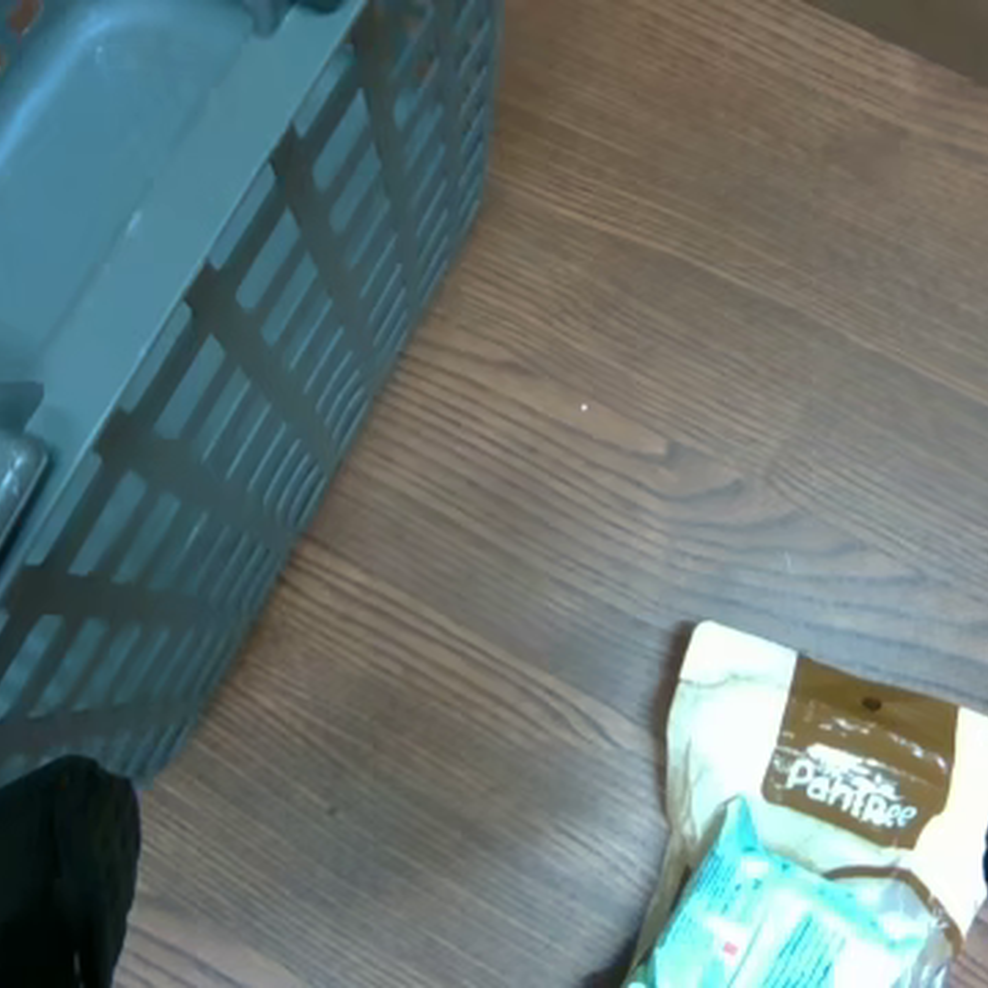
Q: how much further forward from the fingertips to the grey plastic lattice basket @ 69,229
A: 361 millimetres.
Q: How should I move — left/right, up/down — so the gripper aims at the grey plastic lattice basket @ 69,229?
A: Left 228 millimetres; up 1 millimetre.
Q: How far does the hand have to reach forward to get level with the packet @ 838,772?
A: 196 millimetres.
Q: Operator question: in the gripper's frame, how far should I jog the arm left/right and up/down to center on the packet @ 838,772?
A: Go 113 millimetres to the right and 179 millimetres down.
